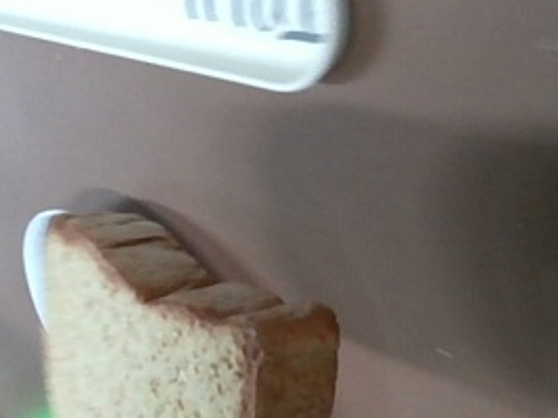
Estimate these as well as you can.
**Question:** Taking depth into account, what's the distance between the spot at pixel (279, 362) and the spot at pixel (391, 222)?
a. 4 in b. 7 in
**Answer:** b.

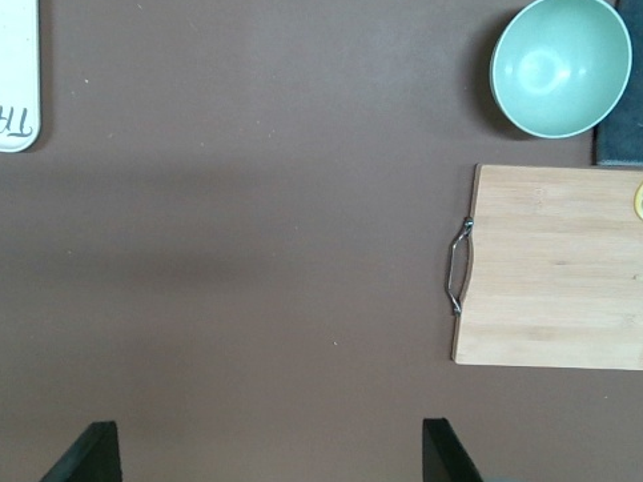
**Question:** Taking depth into account, what's the distance between the spot at pixel (397, 332) and the spot at pixel (362, 67)?
a. 5 in b. 12 in
**Answer:** b.

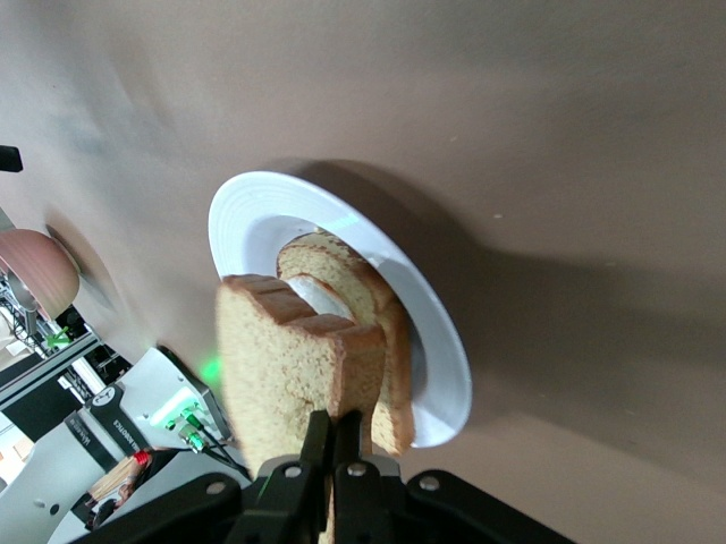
**Question:** Taking depth into account, what's the distance between the spot at pixel (565, 313) and the spot at pixel (103, 302)?
a. 38 in b. 21 in c. 6 in d. 11 in
**Answer:** a.

